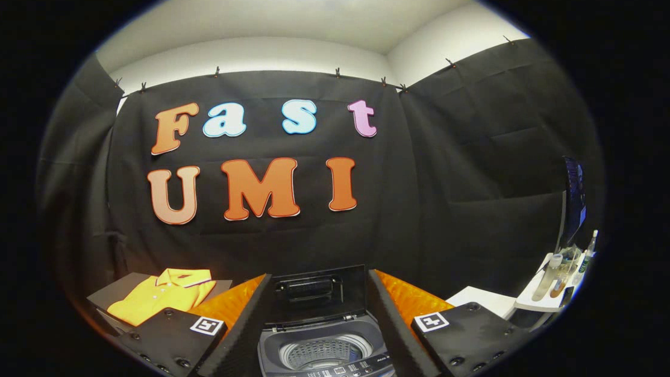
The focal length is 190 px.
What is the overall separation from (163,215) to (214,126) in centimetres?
60.1

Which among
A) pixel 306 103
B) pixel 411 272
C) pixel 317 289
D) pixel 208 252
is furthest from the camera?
pixel 411 272

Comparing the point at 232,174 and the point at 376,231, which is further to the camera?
the point at 376,231

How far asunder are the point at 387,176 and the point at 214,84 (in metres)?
1.257

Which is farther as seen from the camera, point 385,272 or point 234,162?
point 385,272

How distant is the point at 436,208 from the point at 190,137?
4.977 feet

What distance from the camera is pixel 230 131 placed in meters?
0.857

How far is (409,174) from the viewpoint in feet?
4.048

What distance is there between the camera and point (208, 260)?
74.6 cm

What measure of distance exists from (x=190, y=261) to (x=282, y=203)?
2.017ft

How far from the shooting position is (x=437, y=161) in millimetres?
1128

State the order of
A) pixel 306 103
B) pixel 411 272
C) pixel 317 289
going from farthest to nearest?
pixel 411 272 → pixel 306 103 → pixel 317 289

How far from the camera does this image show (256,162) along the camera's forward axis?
35.20 inches

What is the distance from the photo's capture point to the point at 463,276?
894mm

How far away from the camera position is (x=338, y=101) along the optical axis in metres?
1.107

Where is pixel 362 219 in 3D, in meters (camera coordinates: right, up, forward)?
(0.155, -0.199, 1.073)

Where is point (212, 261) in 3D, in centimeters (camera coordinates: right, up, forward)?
(-59.8, -41.7, 75.5)

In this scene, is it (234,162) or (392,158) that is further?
(392,158)

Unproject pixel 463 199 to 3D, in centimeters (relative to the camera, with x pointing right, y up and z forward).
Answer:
(77.4, -7.1, 97.9)

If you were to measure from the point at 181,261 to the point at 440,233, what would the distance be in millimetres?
1525

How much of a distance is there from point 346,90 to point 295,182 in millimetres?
796

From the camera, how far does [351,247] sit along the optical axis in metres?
1.034

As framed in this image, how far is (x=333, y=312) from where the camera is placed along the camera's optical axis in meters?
0.521
